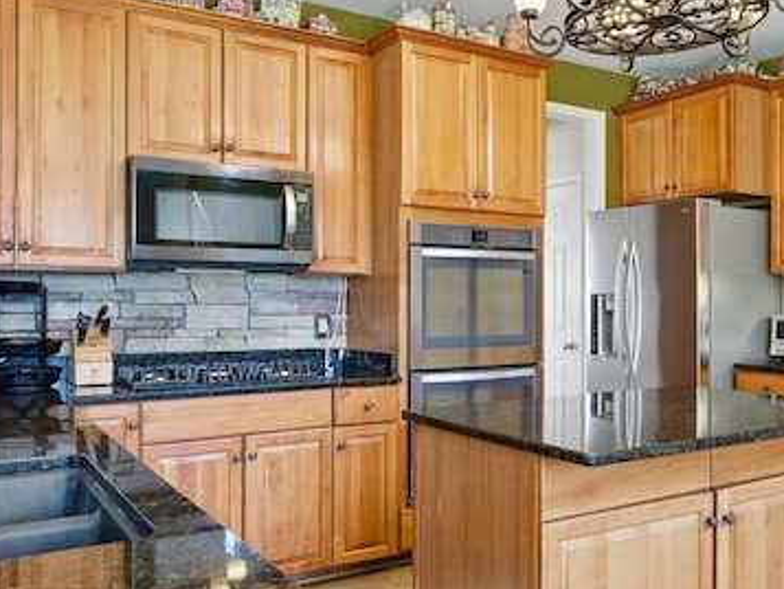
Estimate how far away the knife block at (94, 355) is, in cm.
320.9
